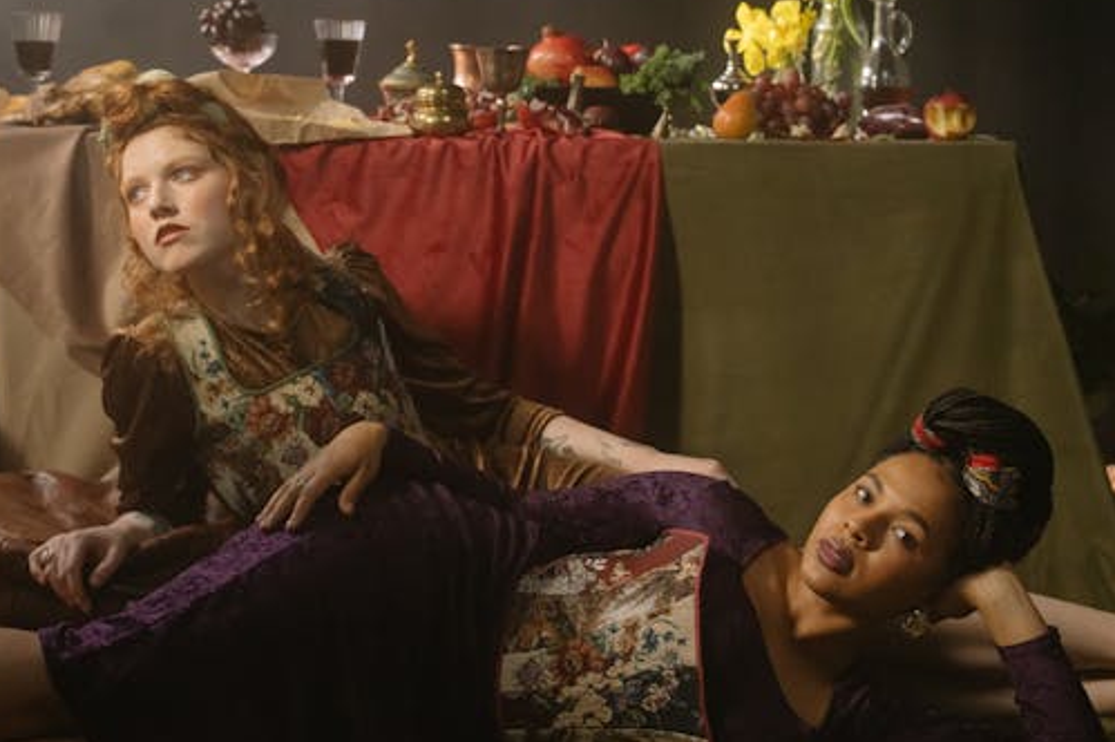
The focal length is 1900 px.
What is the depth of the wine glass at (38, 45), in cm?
344.1
